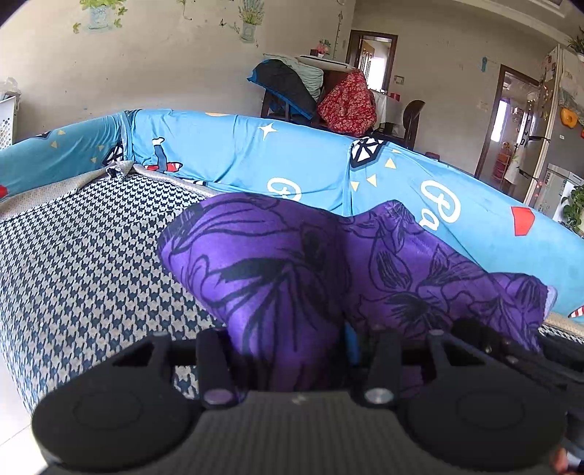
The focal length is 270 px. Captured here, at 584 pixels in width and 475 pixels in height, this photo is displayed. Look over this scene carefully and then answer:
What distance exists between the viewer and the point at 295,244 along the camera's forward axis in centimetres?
13.3

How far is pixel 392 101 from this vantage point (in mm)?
1984

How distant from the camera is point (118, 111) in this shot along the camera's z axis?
1172 mm

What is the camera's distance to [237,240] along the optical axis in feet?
0.40

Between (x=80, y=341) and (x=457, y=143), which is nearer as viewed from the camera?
(x=80, y=341)

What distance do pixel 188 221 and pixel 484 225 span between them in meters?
0.47

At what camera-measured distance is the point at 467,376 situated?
60mm

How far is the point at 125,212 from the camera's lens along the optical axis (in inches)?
18.37

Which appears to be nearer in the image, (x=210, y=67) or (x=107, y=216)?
(x=107, y=216)

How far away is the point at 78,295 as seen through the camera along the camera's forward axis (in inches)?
11.10

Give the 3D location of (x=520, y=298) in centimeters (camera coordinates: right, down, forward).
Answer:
(15.6, 3.2, 14.1)

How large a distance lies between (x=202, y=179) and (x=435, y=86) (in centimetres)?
417.3

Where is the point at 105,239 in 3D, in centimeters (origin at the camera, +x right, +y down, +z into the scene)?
(-33.7, -2.2, 38.8)

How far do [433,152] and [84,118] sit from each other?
167.87 inches

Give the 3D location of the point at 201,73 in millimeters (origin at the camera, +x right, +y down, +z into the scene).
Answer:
(-677, -1247, 1521)

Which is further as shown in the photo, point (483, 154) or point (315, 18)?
point (483, 154)

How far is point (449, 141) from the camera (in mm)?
3420

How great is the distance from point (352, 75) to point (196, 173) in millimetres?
1494

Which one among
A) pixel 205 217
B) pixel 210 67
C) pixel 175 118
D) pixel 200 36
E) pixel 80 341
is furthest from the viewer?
pixel 210 67

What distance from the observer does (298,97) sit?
5.723 ft

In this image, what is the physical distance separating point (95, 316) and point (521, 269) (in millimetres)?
687

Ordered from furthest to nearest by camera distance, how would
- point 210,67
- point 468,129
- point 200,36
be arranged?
point 468,129 > point 210,67 > point 200,36

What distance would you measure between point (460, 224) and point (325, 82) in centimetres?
171.7
